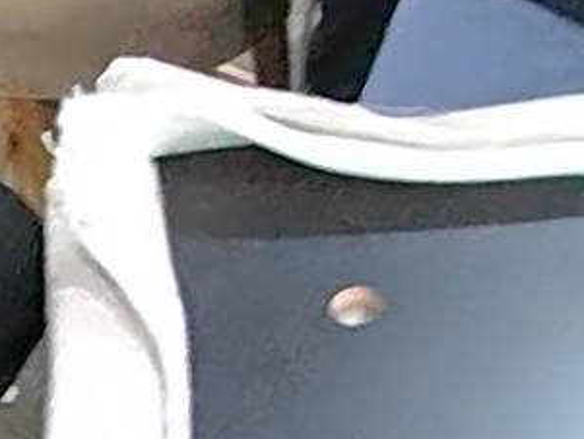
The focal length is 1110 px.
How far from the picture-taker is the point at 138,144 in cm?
49.7

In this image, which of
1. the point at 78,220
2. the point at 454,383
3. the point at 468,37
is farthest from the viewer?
the point at 468,37

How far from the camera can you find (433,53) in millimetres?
800

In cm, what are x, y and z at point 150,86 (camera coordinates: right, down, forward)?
(-6.4, -6.0, 49.9)

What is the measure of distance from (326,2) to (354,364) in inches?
23.20

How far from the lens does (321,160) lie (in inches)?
18.44

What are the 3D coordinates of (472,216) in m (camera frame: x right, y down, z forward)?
(0.076, -0.001, 0.465)

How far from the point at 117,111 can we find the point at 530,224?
0.186 m

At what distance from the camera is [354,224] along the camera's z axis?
47.4 cm

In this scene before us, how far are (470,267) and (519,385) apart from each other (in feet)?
0.212

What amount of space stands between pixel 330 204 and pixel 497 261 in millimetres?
75

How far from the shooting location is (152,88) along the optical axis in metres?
0.498

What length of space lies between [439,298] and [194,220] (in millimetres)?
113

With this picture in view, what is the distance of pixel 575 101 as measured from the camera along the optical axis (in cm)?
51.1

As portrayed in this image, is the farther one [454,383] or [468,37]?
[468,37]

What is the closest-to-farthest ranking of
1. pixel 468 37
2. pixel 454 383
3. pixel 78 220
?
pixel 78 220
pixel 454 383
pixel 468 37

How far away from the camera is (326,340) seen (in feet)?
1.647

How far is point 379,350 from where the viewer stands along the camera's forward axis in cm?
50.4

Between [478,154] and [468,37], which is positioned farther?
[468,37]

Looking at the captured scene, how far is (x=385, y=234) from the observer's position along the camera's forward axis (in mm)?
473

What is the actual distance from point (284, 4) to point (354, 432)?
635 millimetres

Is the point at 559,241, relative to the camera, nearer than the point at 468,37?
Yes

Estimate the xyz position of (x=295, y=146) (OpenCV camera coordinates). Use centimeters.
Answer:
(0.2, -3.1, 47.1)
